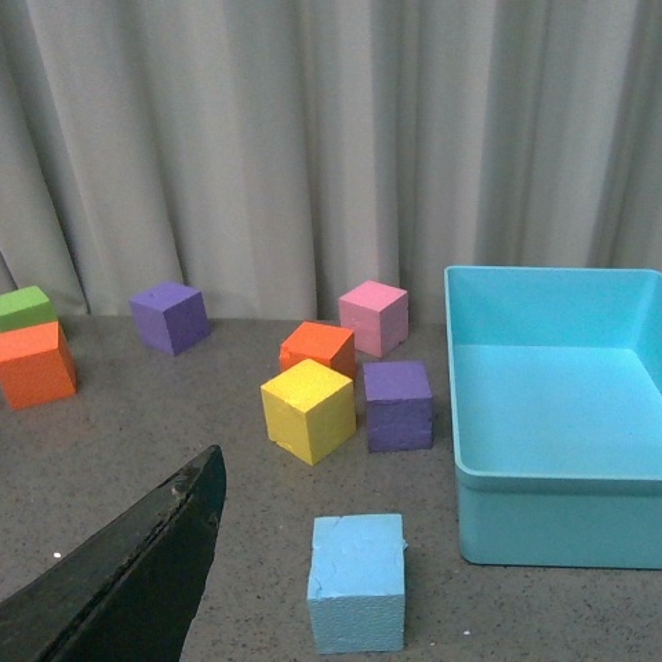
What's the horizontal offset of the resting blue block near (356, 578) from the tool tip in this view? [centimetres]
left: 3.1
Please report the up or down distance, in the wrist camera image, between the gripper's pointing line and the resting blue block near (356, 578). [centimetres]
down: 21.8
